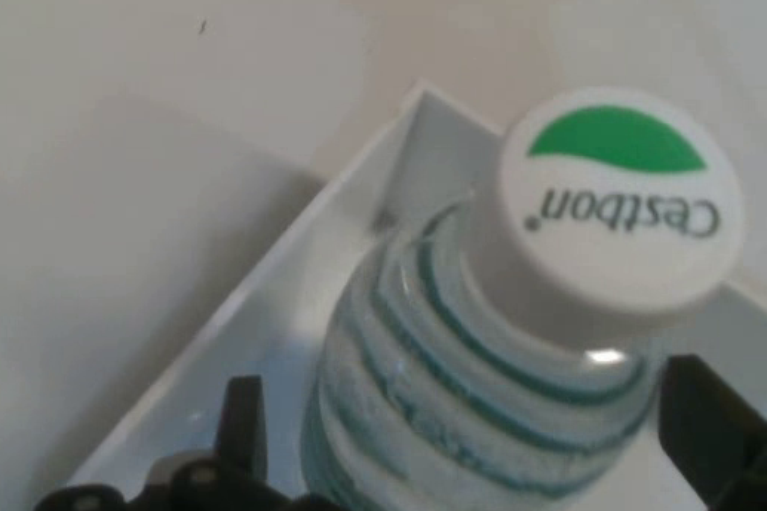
Nudging the white Cestbon cap at (607,223) so it sits nearer the image's vertical centre line means moving it which way, left or right?
(A) right (B) left
Answer: B
If the image were displayed upside down on a monitor, which of the white Cestbon cap at (607,223) or the bottle at (491,361) would a viewer see further up the screen?
(A) the white Cestbon cap (B) the bottle
Answer: B
